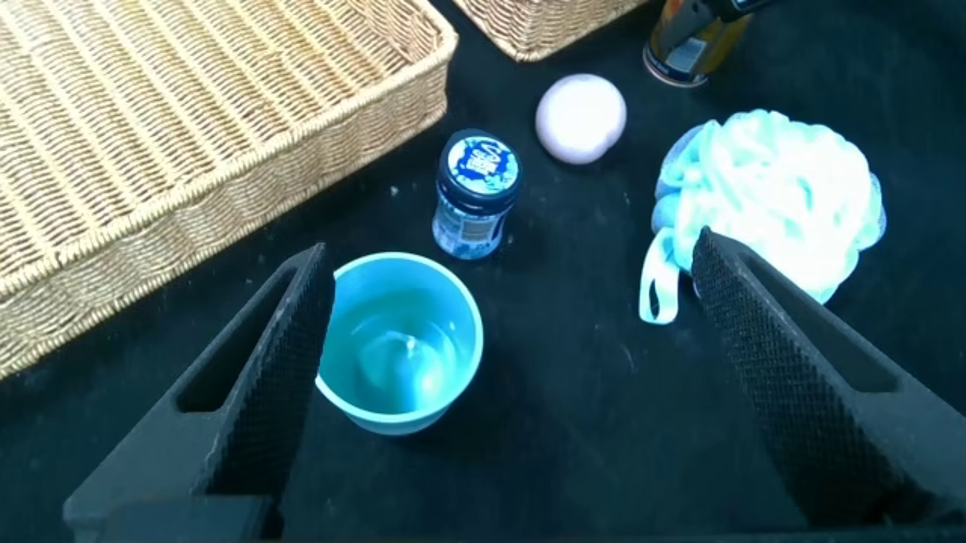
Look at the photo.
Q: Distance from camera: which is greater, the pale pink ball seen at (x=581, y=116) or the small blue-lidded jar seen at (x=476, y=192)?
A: pale pink ball
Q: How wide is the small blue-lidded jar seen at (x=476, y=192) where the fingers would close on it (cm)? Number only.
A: 4
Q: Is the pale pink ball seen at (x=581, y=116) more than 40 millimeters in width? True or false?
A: True.
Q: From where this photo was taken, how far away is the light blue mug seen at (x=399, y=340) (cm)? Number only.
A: 30
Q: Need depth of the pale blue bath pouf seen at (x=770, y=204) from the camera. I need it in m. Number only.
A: 0.29
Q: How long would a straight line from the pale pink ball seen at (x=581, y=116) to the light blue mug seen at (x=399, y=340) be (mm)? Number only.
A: 206
